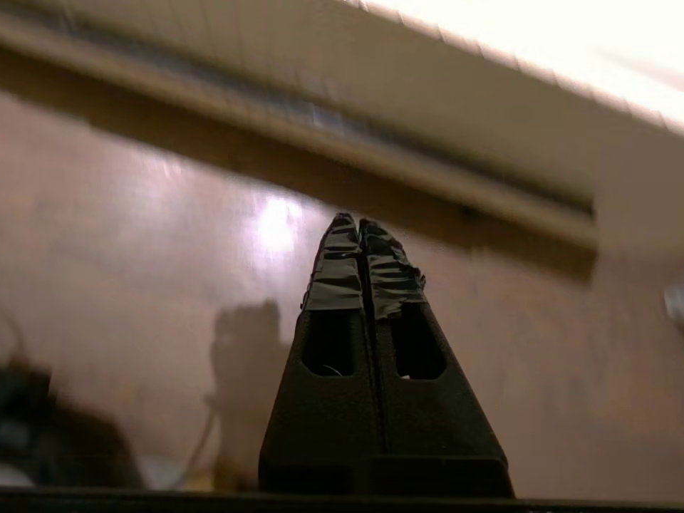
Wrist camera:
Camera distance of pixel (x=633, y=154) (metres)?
It's roughly 0.269 m from the lens.

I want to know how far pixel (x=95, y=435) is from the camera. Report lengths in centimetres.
The camera is 58.8 cm from pixel (x=95, y=435).

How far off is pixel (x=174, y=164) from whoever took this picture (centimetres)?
Close to 60.9 cm.

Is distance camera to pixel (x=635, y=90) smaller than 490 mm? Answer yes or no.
Yes

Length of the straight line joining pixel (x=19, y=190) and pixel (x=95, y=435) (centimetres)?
My estimate is 34.1 cm.

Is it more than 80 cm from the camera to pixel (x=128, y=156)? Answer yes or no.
No

